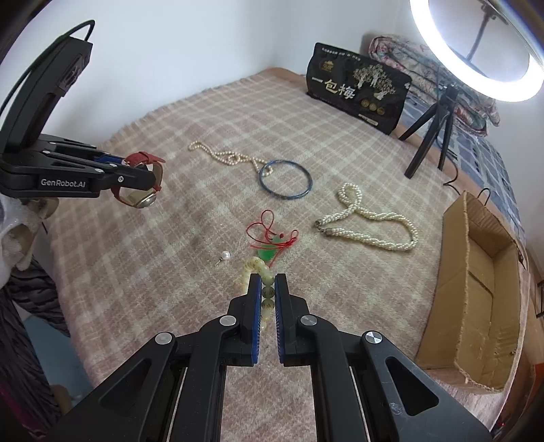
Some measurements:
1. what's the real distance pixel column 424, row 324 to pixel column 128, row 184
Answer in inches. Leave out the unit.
12.7
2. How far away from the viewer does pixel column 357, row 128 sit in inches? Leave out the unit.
14.3
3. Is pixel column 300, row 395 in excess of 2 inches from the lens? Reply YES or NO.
YES
